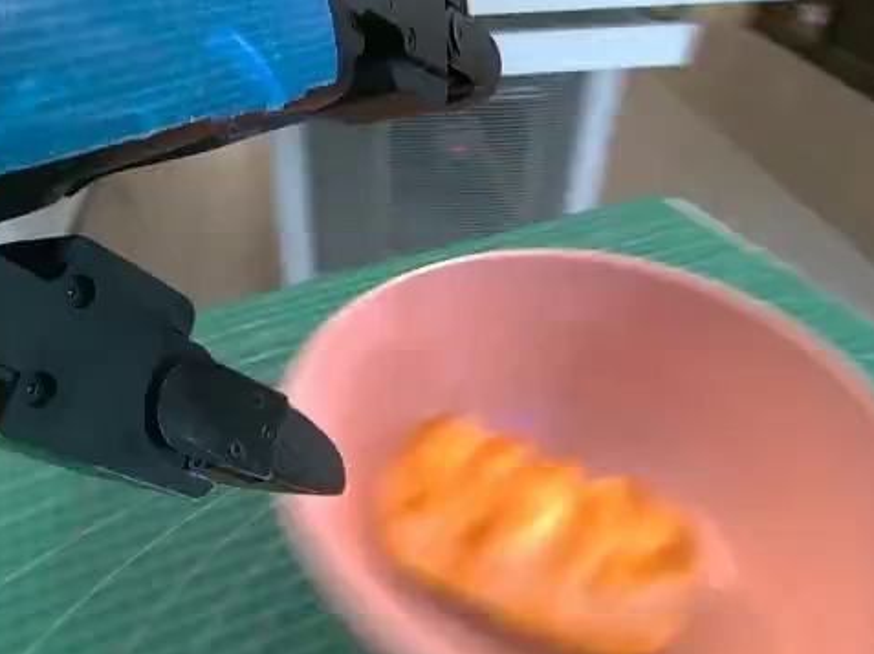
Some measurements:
Input: Determine the length of the roll @ <541, 535>. No need to be exact.
Output: That's around 10 centimetres.
Input: how far is the roll @ <541, 535> from the bowl @ <797, 458> in real life
No need to be exact.
Output: roughly 9 centimetres
Input: How far away from the viewer does the bowl @ <797, 458> sit? No need to be exact.
Output: 24 centimetres.
